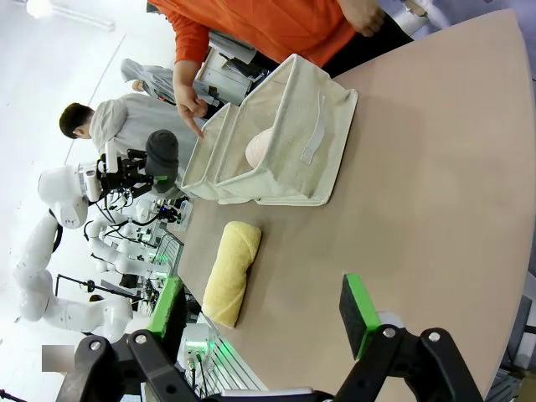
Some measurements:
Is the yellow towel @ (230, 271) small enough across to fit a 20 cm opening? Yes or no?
yes
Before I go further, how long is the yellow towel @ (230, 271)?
I'd guess 21.4 cm.
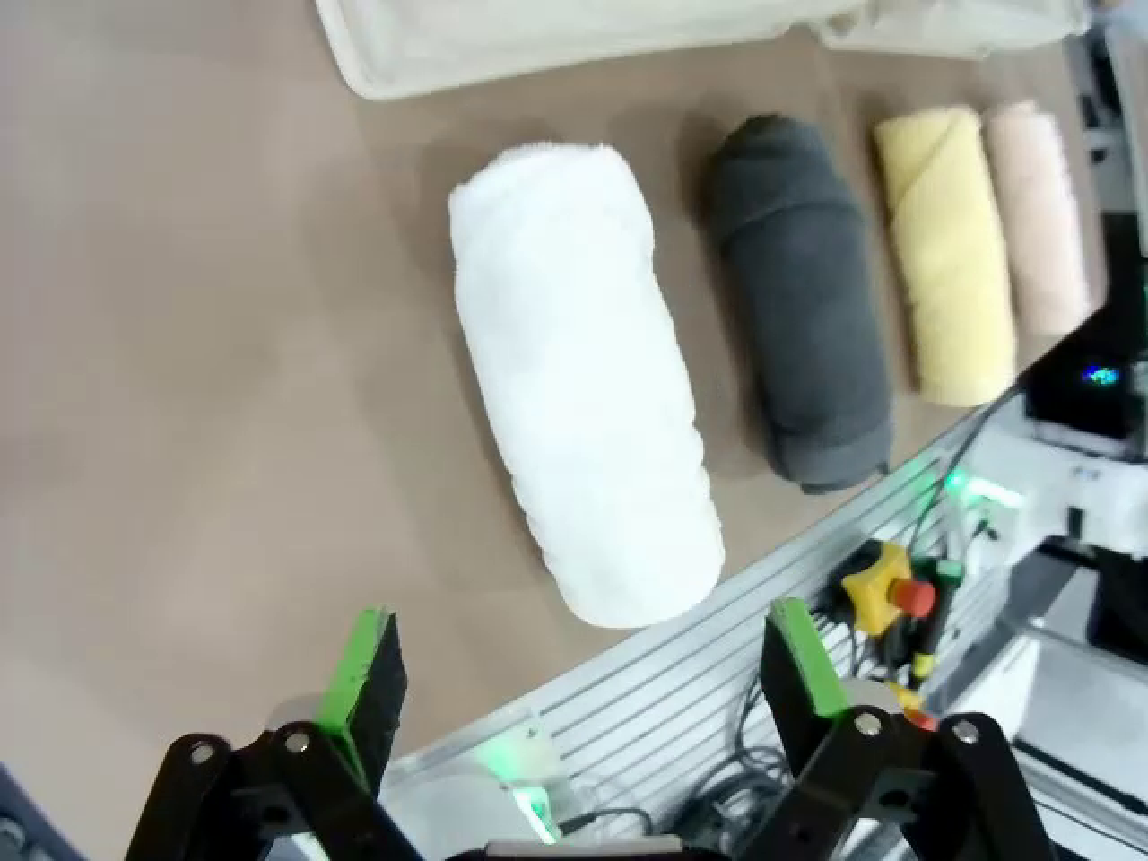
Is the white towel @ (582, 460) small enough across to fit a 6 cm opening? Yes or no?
no
